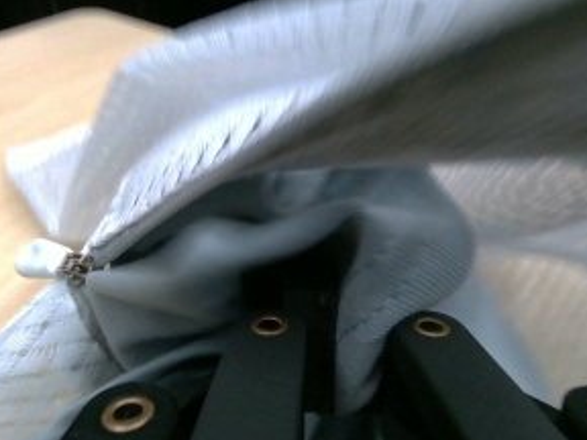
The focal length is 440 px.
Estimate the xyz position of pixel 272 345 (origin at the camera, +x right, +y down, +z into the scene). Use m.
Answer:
(-0.003, 0.018, 0.064)

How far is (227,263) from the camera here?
80 mm

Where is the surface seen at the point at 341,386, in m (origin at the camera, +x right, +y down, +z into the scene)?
(0.008, 0.029, 0.076)

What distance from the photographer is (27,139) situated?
0.908 feet

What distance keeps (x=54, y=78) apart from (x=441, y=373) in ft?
1.209

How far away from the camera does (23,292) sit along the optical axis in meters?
0.194

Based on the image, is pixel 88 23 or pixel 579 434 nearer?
pixel 579 434

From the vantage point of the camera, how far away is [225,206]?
82 millimetres

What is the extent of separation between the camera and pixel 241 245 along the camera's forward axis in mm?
79

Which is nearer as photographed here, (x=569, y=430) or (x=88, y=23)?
(x=569, y=430)

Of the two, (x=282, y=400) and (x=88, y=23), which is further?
(x=88, y=23)

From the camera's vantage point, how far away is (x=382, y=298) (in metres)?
0.076

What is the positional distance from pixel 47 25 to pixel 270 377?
1.523 ft

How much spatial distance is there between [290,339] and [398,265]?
2.4cm

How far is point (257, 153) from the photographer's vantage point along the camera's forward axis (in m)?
0.073

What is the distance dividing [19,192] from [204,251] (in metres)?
0.212

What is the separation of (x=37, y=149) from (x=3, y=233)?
60 mm

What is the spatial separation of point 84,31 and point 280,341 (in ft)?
1.435

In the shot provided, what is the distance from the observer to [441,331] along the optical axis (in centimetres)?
7.1

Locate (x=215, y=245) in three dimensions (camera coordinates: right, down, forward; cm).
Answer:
(-1.4, 0.5, 8.0)

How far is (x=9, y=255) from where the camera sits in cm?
20.8
